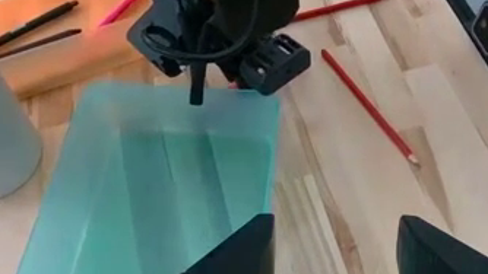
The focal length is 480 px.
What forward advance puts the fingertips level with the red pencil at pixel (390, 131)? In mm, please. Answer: about 368 mm
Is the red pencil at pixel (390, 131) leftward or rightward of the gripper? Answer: right
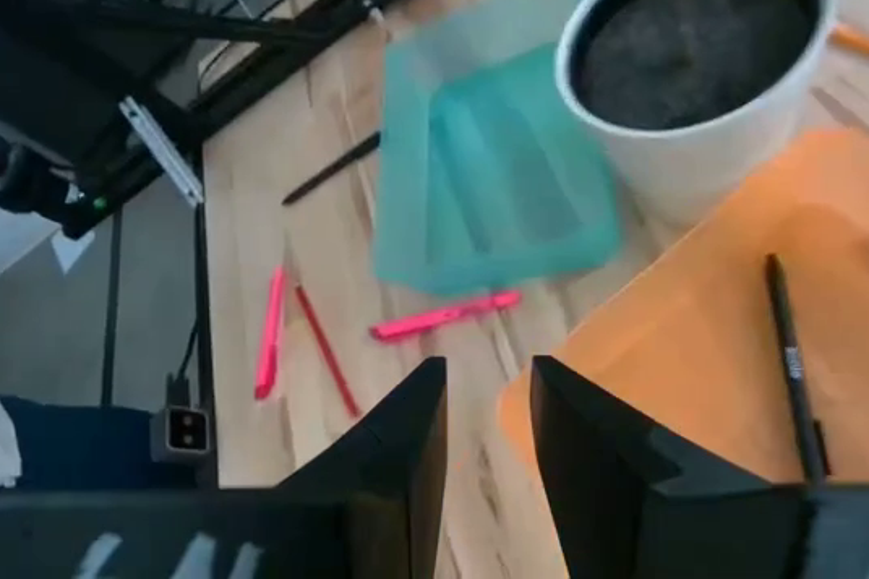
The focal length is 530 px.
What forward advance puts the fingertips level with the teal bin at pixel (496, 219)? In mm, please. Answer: about 353 mm
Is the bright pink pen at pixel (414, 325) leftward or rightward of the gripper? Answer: left
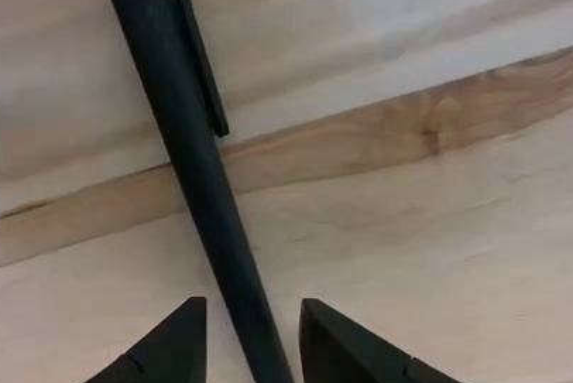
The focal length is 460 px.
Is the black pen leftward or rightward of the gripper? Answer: left
